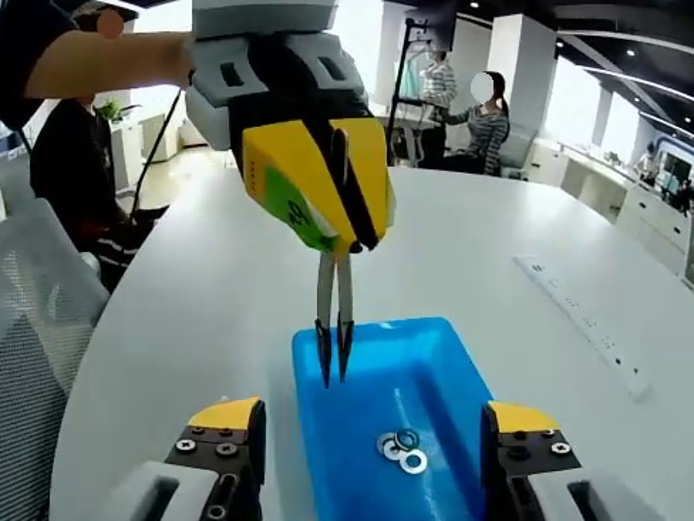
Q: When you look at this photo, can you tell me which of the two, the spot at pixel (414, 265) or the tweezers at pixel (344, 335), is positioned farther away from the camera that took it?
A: The spot at pixel (414, 265).
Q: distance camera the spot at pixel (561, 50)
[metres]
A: Roughly 2.911 m.
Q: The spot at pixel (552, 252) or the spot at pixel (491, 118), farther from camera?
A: The spot at pixel (491, 118).
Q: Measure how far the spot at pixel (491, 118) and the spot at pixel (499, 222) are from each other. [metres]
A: Roughly 1.756 m.
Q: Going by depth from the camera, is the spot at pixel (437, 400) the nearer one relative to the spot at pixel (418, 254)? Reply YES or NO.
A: YES.
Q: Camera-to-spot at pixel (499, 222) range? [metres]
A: Roughly 0.533 m.
